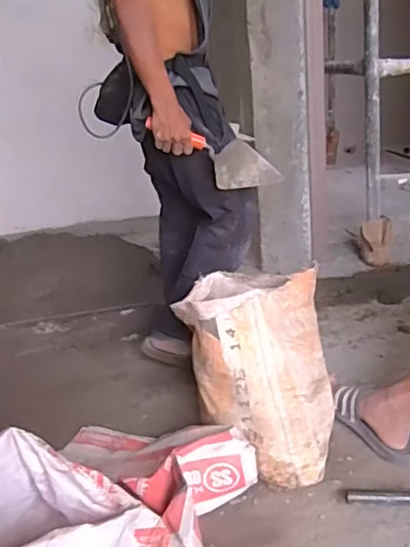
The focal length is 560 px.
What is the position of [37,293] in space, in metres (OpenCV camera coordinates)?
(-0.630, 0.073, 2.176)

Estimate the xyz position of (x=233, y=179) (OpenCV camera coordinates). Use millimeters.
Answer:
(64, -207, 1233)

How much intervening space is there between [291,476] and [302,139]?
1.26 m

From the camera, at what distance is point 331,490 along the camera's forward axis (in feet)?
3.71

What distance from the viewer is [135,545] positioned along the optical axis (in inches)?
31.26

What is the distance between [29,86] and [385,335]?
6.169ft

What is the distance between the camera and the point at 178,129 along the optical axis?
1.20m

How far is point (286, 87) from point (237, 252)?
78.9cm

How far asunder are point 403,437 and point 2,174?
2.11 meters

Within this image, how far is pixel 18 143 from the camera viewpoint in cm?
259.9

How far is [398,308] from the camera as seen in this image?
1.78m

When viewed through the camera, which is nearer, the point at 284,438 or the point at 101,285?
the point at 284,438

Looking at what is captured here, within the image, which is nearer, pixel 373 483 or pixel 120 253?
pixel 373 483

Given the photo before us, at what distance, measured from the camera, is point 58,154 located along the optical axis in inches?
105.05

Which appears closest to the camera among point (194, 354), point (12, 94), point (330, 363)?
point (194, 354)

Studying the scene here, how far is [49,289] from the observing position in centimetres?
219.7

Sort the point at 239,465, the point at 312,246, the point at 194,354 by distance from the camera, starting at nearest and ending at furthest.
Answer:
the point at 239,465 < the point at 194,354 < the point at 312,246

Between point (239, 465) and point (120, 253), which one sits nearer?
point (239, 465)

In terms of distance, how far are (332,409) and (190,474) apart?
334 mm

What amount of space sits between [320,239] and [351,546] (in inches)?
51.86

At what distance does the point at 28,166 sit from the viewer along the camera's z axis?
2.65 meters

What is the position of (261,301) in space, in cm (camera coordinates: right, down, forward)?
(11.9, 6.0, 119.4)

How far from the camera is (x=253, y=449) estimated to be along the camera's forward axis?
1.13 m
